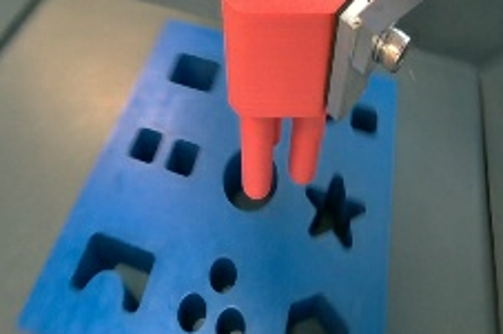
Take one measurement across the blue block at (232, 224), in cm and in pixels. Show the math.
True size ≈ 22.4 cm
Edge pixels: (86, 185), (385, 266)
Size in the image = √((385 − 86)² + (266 − 185)²) = 310 px
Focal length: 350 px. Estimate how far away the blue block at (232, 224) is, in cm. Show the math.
Depth = focal length × true size ÷ size in the image = 350 × 22.4 ÷ 310 = 25.3 cm
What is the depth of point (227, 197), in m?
0.286
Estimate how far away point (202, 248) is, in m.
0.241
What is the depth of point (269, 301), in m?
0.226
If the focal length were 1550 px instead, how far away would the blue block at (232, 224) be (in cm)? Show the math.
Depth = focal length × true size ÷ size in the image = 1550 × 22.4 ÷ 310 = 112.0 cm
